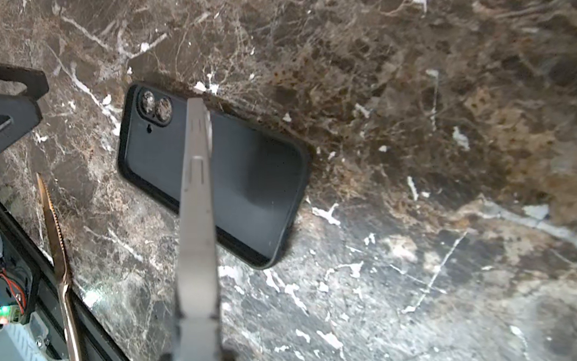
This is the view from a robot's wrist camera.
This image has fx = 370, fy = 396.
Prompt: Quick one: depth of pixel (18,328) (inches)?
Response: About 14.5 in

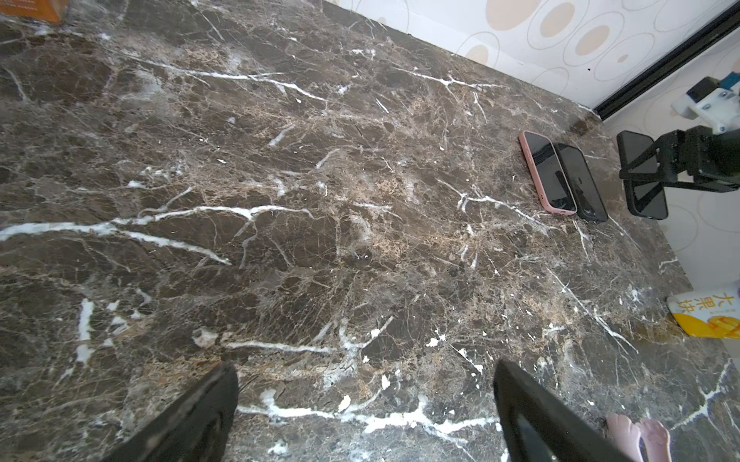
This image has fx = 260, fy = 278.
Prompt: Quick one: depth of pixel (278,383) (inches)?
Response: About 7.9 in

